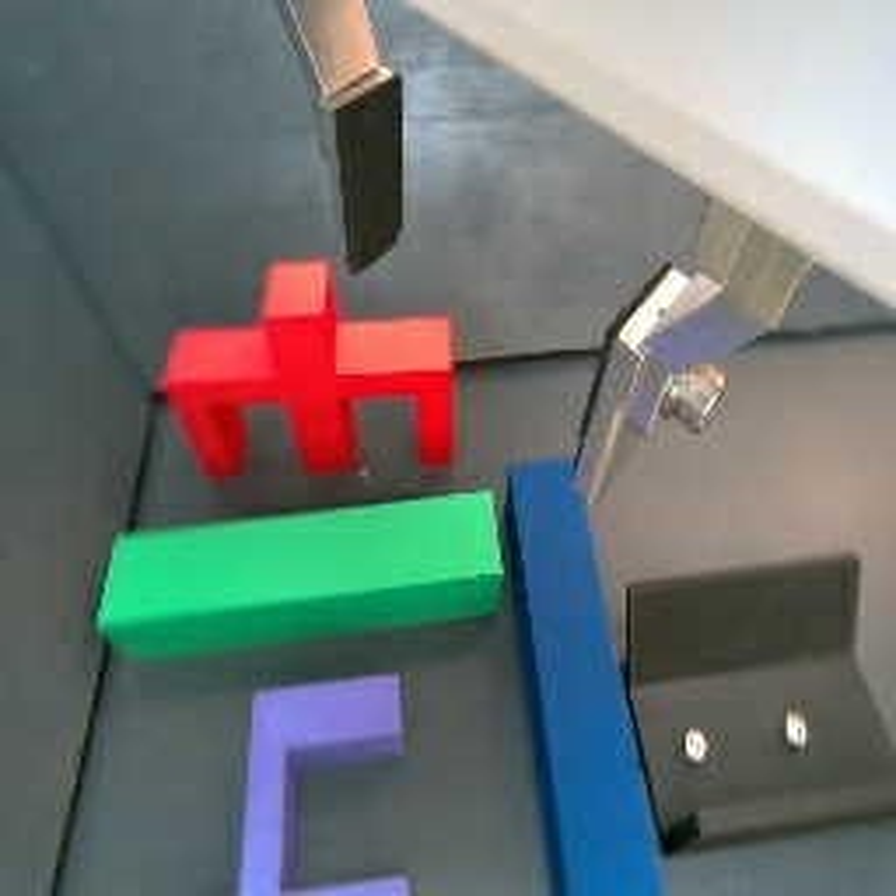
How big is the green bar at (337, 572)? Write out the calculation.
Real size ≈ 19.8 cm
Edge pixels: (103, 600), (499, 554)
Apparent size = √((499 - 103)² + (600 - 554)²) = 399 px
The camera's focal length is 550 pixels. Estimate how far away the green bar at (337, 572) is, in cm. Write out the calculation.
Depth = focal length × real size / apparent size = 550 × 19.8 / 399 = 27.3 cm
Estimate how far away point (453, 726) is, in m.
0.275
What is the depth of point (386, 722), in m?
0.248
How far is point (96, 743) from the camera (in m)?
0.274
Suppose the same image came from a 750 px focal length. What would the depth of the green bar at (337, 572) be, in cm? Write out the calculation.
Depth = focal length × real size / apparent size = 750 × 19.8 / 399 = 37.2 cm
